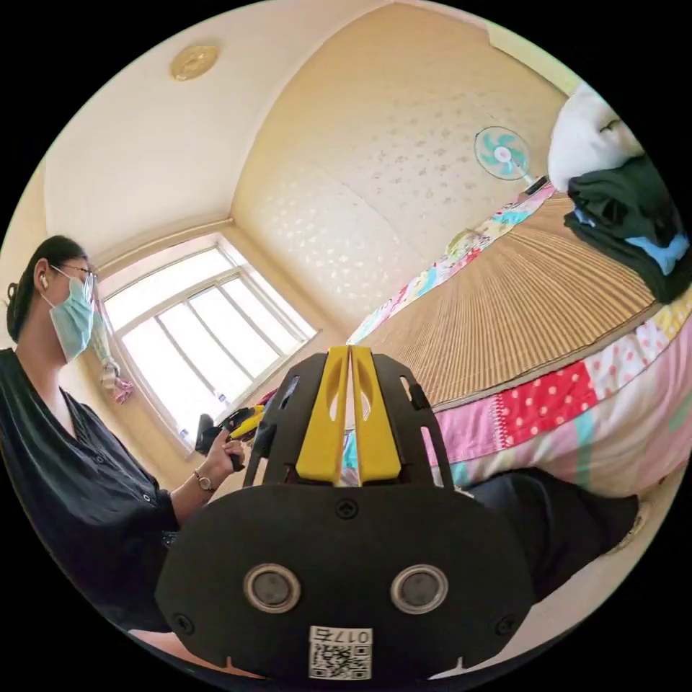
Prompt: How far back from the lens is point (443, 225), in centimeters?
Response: 133.8 cm

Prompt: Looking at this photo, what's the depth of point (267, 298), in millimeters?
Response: 2520 mm

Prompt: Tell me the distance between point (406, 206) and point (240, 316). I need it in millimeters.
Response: 2184 mm

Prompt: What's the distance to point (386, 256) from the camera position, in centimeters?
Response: 177.4 cm

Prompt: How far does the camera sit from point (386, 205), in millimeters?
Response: 1462 mm

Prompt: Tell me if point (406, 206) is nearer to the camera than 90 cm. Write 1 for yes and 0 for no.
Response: 0

